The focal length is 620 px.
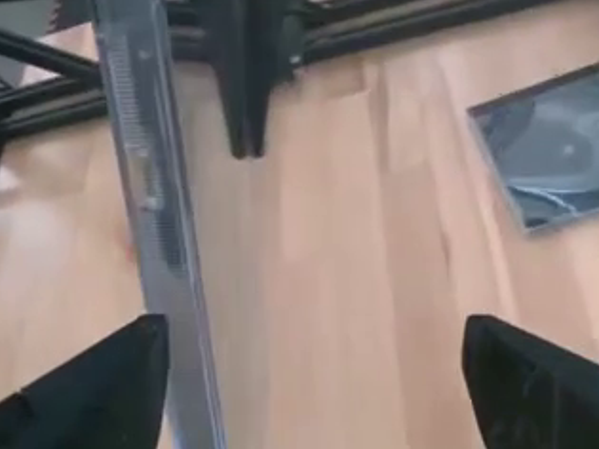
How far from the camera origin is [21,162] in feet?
2.46

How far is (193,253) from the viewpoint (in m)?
0.11

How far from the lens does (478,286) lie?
50.3cm

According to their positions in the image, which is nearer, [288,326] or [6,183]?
[288,326]

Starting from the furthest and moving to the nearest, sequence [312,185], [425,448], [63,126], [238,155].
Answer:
1. [63,126]
2. [312,185]
3. [425,448]
4. [238,155]

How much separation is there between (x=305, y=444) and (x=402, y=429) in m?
0.08

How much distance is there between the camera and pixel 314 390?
0.49 meters

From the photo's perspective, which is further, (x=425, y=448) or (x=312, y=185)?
(x=312, y=185)

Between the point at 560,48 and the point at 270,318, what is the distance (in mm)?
374

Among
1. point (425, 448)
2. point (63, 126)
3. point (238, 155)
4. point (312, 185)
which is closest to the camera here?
point (238, 155)

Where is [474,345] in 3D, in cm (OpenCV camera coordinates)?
(2.9, 2.0, 10.5)

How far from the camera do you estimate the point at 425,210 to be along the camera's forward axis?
55.5cm

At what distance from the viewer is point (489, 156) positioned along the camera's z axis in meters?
0.56

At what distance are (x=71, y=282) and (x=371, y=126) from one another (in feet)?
1.14

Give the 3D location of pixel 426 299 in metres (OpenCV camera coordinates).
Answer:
(0.104, 0.062, 0.510)

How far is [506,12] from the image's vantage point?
64.7 cm

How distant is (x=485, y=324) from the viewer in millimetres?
102

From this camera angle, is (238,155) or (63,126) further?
(63,126)

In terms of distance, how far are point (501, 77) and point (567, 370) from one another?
0.57 m

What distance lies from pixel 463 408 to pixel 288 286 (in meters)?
0.18

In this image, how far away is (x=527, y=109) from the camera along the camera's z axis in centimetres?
57.5

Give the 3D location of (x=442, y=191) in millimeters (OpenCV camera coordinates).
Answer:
(126, -29, 560)

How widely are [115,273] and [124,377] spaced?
564 mm
